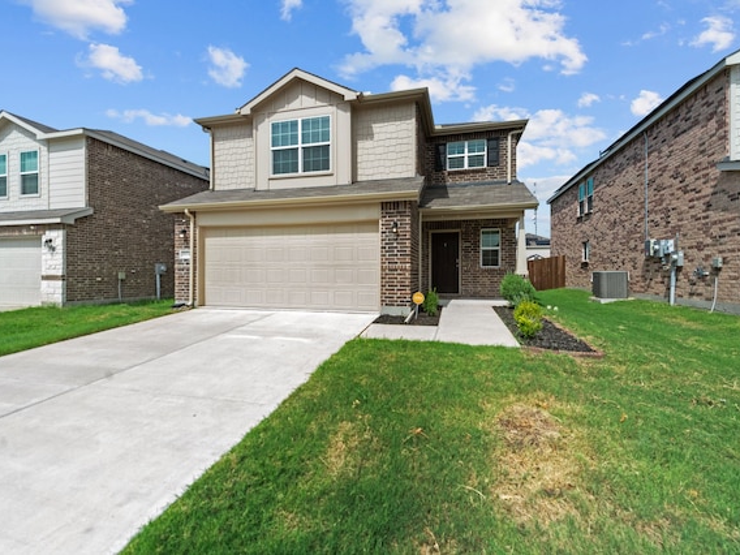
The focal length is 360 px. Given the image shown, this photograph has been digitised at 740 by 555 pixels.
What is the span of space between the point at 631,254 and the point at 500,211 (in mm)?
7212

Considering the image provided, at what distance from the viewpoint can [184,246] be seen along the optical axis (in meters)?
10.1

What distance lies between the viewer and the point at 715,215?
32.7 ft

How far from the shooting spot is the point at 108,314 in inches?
369

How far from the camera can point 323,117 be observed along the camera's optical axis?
9.98m

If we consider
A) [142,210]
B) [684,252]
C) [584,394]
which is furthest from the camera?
[142,210]

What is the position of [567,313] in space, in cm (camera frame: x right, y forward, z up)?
(536, 973, -97)

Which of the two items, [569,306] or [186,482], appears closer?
[186,482]

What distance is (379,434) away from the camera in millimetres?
3024

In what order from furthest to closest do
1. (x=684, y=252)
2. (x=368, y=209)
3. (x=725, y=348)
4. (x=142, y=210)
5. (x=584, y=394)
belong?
(x=142, y=210) → (x=684, y=252) → (x=368, y=209) → (x=725, y=348) → (x=584, y=394)

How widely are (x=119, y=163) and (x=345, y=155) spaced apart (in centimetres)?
913

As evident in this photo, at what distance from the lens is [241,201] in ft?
30.6

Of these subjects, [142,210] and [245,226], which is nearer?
[245,226]

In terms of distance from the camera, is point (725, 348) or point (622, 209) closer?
point (725, 348)

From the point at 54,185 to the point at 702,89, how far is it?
20818 mm

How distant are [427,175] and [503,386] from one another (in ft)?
33.8

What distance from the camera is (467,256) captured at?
12.4 m

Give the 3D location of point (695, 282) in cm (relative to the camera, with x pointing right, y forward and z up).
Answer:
(968, 1068, -13)

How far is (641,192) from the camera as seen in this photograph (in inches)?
530

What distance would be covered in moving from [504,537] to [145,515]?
2120 mm

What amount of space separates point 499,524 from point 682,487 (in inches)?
53.7

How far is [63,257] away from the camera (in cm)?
1129

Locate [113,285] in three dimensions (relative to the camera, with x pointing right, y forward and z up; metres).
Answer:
(-9.16, 12.78, -0.30)
